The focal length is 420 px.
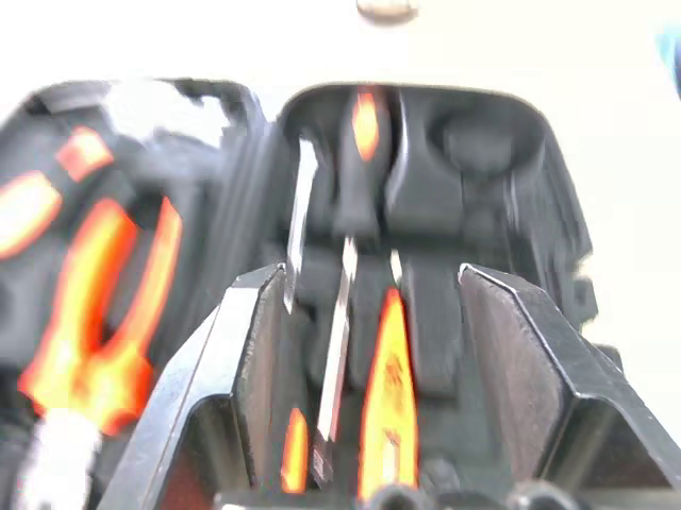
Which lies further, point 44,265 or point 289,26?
point 289,26

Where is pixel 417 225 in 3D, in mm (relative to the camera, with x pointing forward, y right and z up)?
(196, 36, 14)

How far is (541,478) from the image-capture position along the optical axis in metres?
0.065

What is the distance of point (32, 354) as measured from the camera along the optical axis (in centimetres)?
16.9

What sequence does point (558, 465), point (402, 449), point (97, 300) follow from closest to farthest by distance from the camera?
point (558, 465), point (402, 449), point (97, 300)

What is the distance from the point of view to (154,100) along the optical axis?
0.249 metres

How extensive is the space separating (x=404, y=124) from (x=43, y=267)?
0.620 ft

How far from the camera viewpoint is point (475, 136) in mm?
228

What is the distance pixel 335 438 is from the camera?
0.153 meters

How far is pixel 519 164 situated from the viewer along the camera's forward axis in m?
0.209

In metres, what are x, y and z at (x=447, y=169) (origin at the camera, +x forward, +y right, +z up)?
(0.212, 0.055, 0.044)

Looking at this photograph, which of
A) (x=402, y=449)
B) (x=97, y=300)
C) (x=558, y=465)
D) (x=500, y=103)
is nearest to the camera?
(x=558, y=465)

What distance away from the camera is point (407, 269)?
18.4 centimetres

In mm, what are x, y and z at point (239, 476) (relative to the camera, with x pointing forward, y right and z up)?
(65, -16, -35)

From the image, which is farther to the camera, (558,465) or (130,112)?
(130,112)

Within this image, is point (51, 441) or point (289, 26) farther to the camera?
point (289, 26)

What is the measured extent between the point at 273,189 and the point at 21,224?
0.121 metres

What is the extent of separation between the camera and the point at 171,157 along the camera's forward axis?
0.224 meters

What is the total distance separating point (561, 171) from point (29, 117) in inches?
11.49

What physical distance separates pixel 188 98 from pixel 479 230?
0.182 m

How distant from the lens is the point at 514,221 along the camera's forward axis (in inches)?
7.47

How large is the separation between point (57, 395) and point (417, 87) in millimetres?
224

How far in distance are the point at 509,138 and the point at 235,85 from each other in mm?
156
